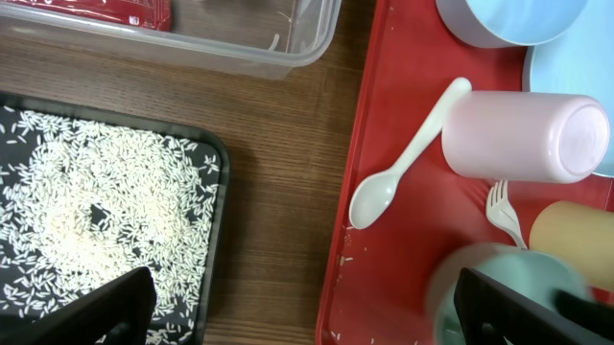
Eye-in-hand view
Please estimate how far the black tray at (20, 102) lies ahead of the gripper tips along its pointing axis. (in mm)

approx. 142mm

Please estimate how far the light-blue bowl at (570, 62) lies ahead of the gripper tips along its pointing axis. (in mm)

approx. 235mm

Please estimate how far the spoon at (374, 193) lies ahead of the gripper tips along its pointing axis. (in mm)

approx. 158mm

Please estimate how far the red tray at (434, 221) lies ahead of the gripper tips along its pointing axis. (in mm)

approx. 164mm

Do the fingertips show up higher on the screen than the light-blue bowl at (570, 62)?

nope

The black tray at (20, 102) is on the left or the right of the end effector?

left

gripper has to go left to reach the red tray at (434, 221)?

nope

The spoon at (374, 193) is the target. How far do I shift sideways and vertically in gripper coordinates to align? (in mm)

57mm to the right; 58mm down

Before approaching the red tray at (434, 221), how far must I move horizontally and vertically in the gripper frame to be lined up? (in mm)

116mm to the right; 92mm down

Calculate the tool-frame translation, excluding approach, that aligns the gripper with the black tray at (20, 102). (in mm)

198mm to the left; 23mm up

